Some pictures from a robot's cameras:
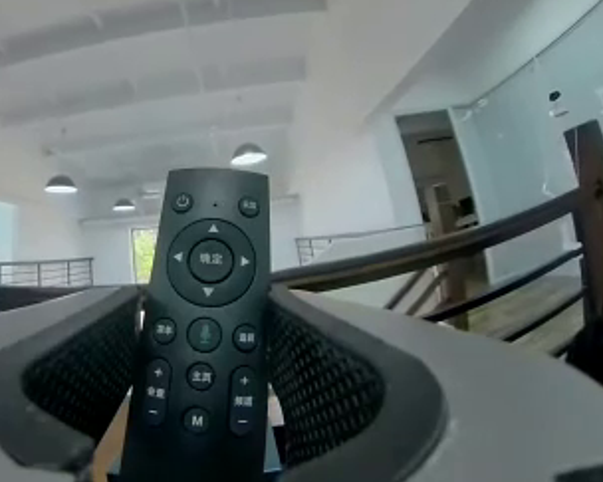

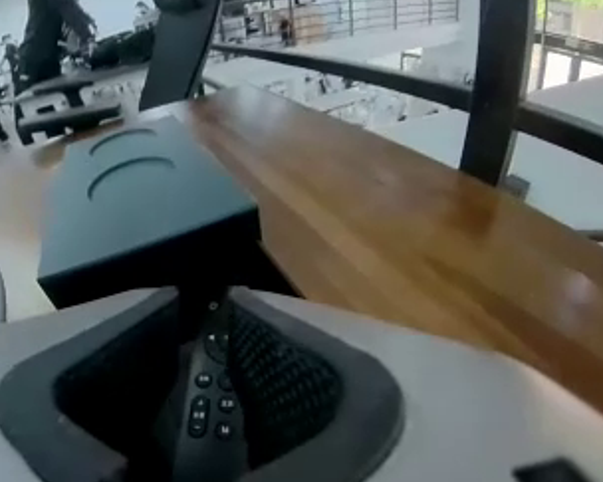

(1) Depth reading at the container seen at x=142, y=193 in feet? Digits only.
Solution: 0.7
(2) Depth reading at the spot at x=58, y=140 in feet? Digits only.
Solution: 1.5
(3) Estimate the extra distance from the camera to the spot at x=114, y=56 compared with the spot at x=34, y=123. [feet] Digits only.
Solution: 2.1
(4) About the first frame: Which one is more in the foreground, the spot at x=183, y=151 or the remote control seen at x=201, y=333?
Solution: remote control seen at x=201, y=333
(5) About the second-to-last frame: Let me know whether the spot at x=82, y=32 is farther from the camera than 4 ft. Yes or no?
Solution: yes
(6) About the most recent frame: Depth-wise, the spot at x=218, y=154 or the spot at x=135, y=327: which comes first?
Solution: spot at x=135, y=327
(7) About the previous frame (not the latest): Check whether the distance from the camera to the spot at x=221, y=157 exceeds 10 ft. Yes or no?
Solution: yes
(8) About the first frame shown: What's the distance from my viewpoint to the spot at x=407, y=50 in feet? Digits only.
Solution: 7.1
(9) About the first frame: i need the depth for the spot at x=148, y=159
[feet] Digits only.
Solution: 17.4
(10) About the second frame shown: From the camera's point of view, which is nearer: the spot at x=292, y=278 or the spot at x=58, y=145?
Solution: spot at x=292, y=278
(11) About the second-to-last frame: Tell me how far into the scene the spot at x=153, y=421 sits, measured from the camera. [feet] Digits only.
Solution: 0.3
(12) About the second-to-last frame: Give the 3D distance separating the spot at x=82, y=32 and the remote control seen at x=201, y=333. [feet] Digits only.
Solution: 12.8
